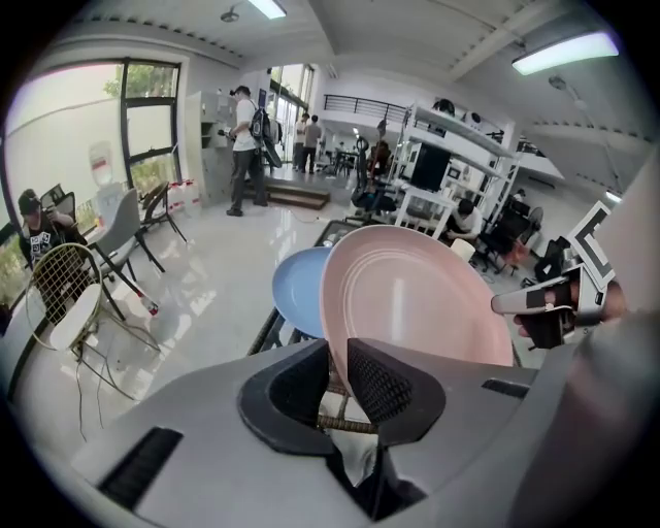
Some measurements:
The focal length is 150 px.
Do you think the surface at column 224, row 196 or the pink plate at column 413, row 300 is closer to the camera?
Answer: the pink plate at column 413, row 300
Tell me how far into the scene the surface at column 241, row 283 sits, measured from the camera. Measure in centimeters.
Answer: 113.5cm
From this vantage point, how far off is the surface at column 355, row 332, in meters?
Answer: 0.136m
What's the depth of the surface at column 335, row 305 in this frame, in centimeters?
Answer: 13.8cm
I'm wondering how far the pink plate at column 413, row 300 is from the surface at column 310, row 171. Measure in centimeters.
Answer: 481.5cm
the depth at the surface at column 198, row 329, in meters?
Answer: 0.765m
